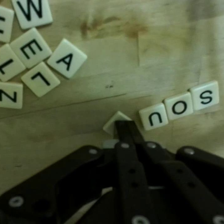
How far into the scene is the loose tile located at 37,85, counting from the camera? Report lengths in centimeters. No need to be exact. Write numbers in words.
Fifteen centimetres
Not the length, the width: how wide is the loose tile located at 37,85? Report lengths in centimeters. No need to be exact. Write numbers in words.
Two centimetres
